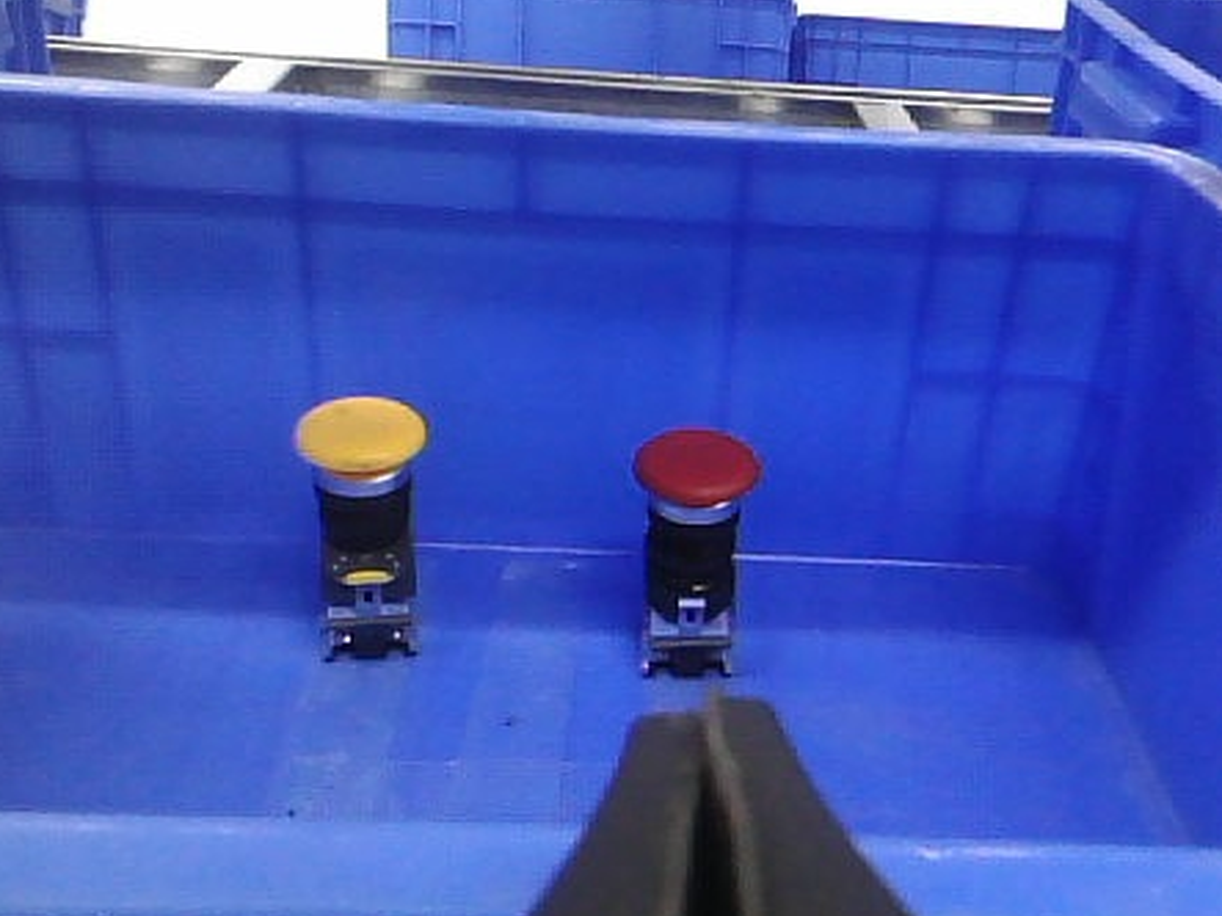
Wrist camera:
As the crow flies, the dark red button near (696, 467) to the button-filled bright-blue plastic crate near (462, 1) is 110.7 centimeters.
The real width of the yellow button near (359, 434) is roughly 3.8 centimeters.
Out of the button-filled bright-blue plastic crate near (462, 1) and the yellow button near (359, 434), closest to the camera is the yellow button.
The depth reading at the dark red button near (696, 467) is 41.0 centimeters.
